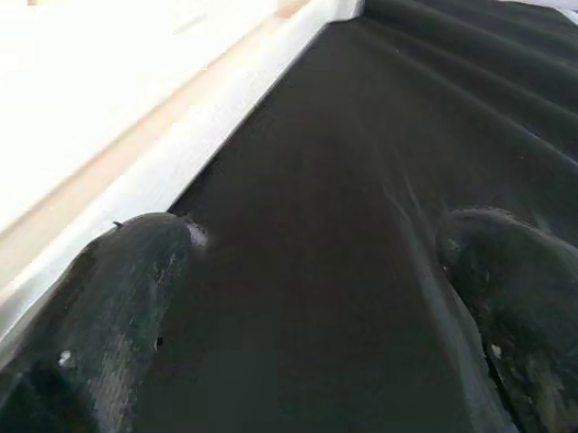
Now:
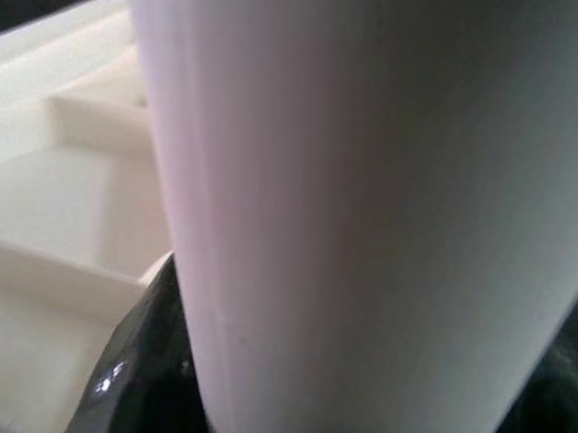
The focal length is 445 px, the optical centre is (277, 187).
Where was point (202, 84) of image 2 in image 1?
out of view
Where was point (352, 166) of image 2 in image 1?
out of view
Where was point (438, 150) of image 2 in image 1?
out of view
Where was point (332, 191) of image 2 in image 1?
out of view
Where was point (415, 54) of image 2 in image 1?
out of view
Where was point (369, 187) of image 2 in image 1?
out of view
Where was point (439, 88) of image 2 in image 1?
out of view
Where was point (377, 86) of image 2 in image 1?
out of view
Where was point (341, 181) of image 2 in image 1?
out of view
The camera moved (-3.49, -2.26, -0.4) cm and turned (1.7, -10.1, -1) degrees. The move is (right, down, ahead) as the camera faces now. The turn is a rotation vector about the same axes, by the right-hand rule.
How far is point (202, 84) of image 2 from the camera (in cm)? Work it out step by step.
In image 1: out of view, so can't triangulate
Estimated depth ≈ 5.1 cm
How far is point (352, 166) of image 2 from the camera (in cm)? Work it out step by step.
In image 1: out of view, so can't triangulate
Estimated depth ≈ 4.7 cm
